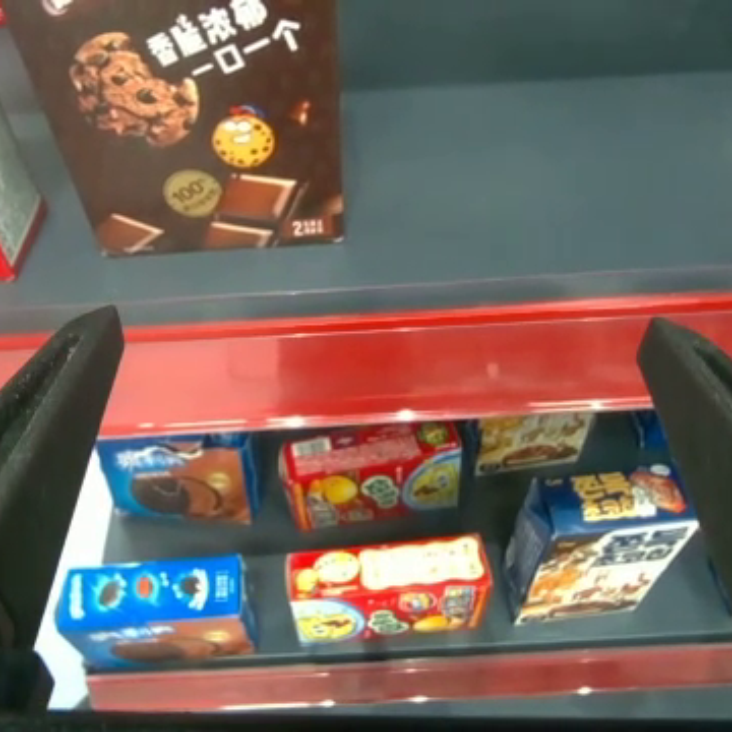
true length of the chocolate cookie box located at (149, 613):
5.2 inches
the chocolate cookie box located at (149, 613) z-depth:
17.6 inches
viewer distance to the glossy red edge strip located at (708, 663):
19.7 inches
